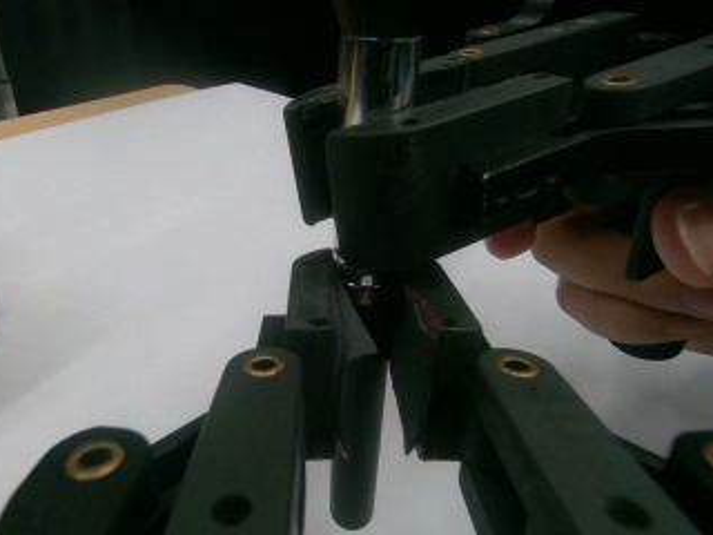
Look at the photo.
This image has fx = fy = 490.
Determine whether point <653, 391> or point <96, 117> is closer to the camera. Point <653, 391>.
how about point <584, 429>, is it farther than 12 centimetres from the camera
True or false? False.
Between point <96, 117> and point <448, 83>, what's the distance? Say it as you would aloud. Forty-two centimetres.
